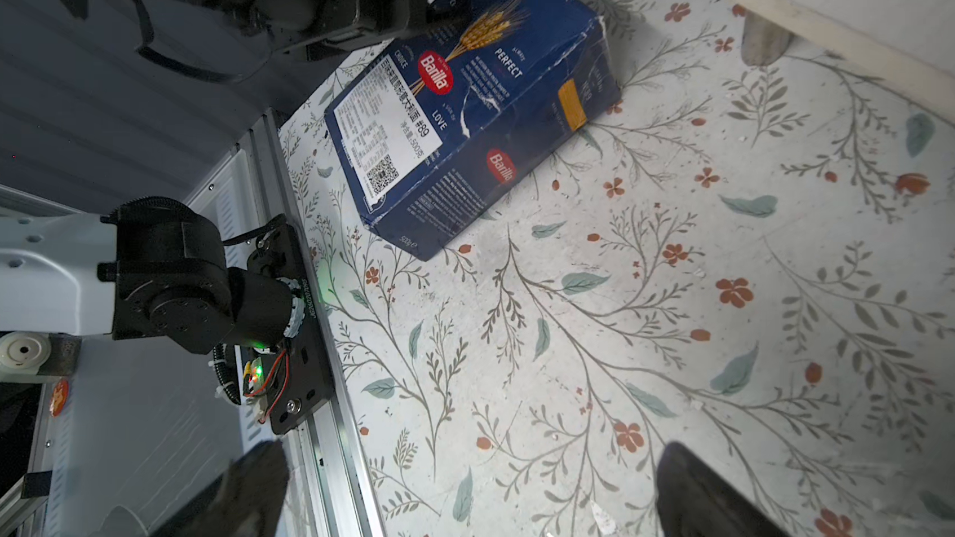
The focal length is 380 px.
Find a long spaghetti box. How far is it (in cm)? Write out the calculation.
Pixel: (469, 98)
Opposite edges: (358, 210), (577, 0)
Span in the image = √((577 - 358)² + (210 - 0)²) = 303 px
True span ≈ 19.1 cm
Depth = focal length × true span / span in the image = 380 × 19.1 / 303 = 24.0 cm
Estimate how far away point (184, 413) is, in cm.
41.6
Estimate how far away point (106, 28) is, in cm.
41.2
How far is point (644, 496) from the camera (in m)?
0.20
